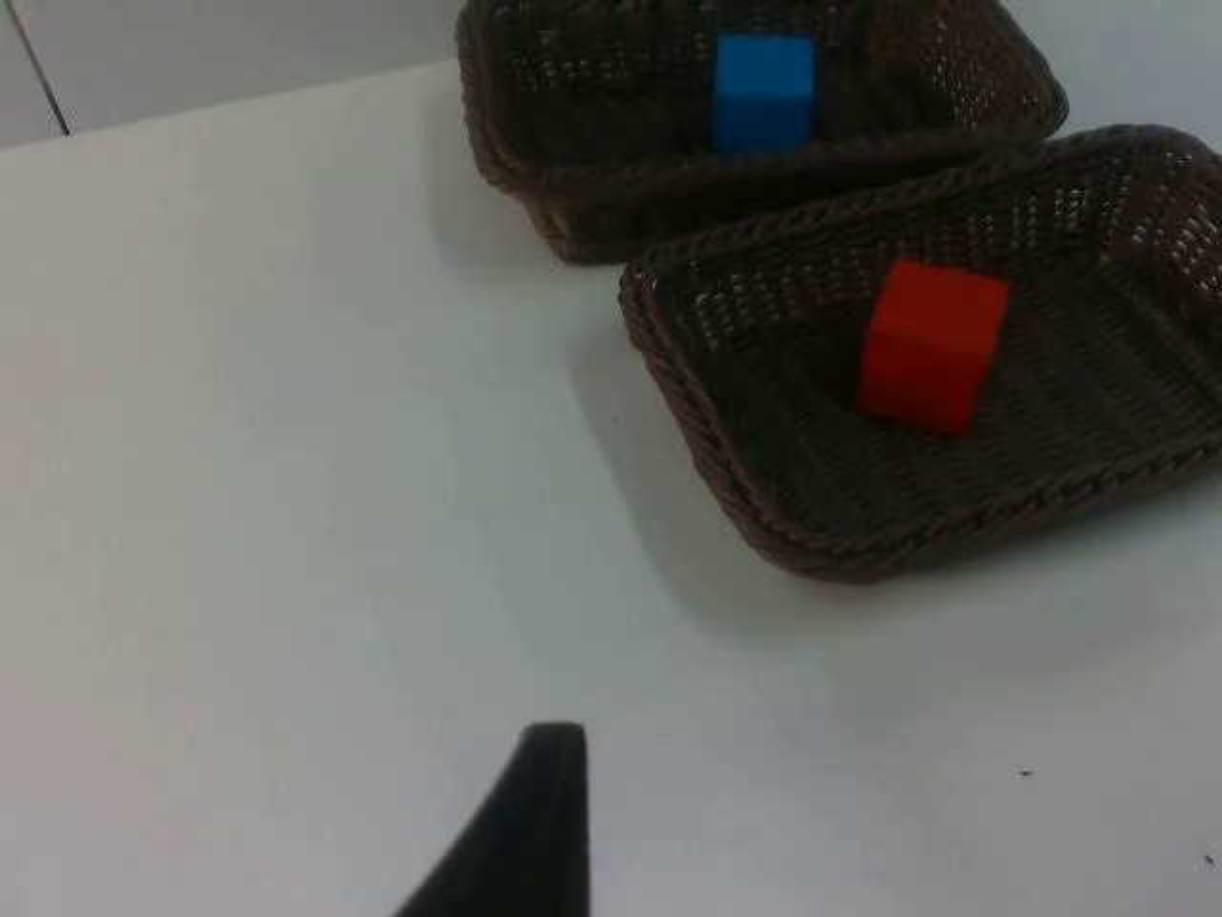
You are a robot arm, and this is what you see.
With y pointing up, when moving the mouse from the solid red cube at <936, 325> to the plain bright blue cube at <766, 71>, is the vertical offset positive or negative?
Answer:
positive
Would the solid red cube at <936, 325> be on the right or left hand side of a person facing the camera head-on?
Answer:
left
